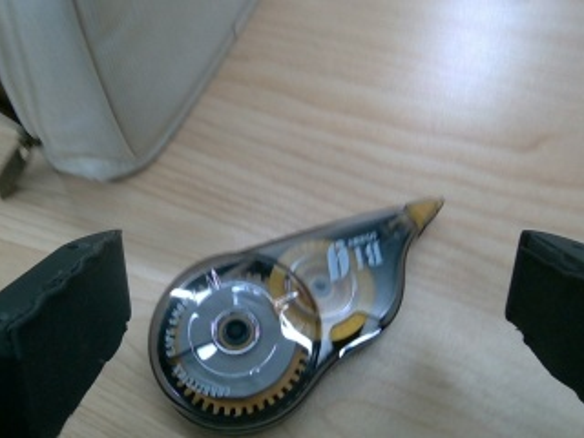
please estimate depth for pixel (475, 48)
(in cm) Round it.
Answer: The range from the camera to pixel (475, 48) is 19 centimeters.
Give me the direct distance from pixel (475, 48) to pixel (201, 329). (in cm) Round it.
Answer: The estimated distance from pixel (201, 329) to pixel (475, 48) is 18 centimeters.
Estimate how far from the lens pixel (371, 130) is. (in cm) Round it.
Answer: Along the camera's viewing axis, pixel (371, 130) is 16 centimeters out.
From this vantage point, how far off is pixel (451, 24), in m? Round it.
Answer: In this image, the depth of pixel (451, 24) is roughly 0.20 meters.
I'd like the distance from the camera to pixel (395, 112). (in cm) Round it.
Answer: The depth of pixel (395, 112) is 17 centimeters.
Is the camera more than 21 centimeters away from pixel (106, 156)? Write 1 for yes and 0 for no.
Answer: 0
